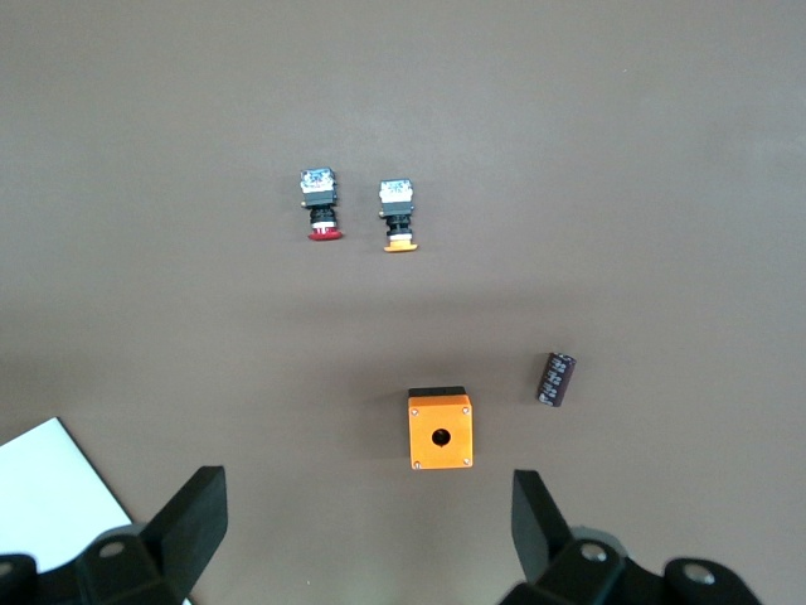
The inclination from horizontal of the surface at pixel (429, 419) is 4 degrees.
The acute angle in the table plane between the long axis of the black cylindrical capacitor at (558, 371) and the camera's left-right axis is 74 degrees.
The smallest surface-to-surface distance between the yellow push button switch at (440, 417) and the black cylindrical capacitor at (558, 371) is 92 mm.
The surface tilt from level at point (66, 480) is 87 degrees.
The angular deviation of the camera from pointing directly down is 11 degrees.
